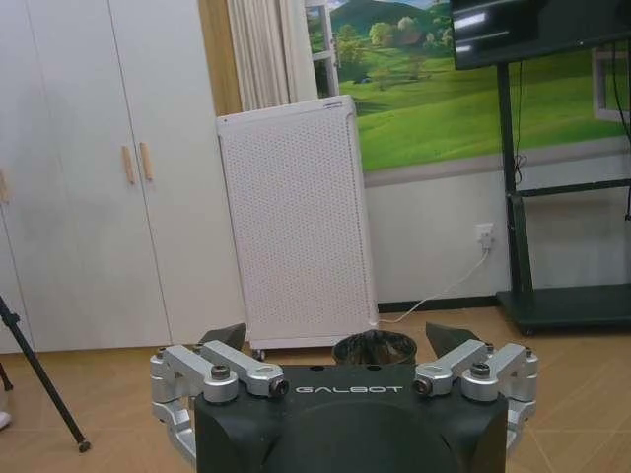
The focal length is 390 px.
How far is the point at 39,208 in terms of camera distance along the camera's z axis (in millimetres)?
1845

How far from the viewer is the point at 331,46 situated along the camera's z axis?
1.953 metres

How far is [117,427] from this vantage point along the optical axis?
1337 mm

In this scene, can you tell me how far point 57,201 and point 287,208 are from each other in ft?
3.710

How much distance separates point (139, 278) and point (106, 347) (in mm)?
426

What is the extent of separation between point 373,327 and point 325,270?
30.5 cm

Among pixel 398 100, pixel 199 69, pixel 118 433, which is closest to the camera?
pixel 118 433

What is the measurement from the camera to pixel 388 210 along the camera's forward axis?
2.036 meters

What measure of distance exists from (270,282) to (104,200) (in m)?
0.868

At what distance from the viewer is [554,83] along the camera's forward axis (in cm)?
179.2

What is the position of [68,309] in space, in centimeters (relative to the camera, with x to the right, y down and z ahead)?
(-123.4, 33.3, 191.4)

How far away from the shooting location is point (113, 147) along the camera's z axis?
5.629 feet

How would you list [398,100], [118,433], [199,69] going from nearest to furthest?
[118,433] → [199,69] → [398,100]

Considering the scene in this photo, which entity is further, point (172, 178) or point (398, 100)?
point (398, 100)

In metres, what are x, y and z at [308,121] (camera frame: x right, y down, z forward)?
(-0.036, -0.470, 1.509)

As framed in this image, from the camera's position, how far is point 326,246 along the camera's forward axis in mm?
1576

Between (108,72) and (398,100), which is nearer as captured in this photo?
(108,72)

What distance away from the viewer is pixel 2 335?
2.026m

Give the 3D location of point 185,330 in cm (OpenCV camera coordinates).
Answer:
(-61.2, 40.9, 180.8)

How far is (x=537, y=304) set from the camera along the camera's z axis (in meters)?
1.735

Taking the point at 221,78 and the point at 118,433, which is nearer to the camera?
the point at 118,433

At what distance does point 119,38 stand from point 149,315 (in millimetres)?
1226

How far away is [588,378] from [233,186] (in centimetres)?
145.1
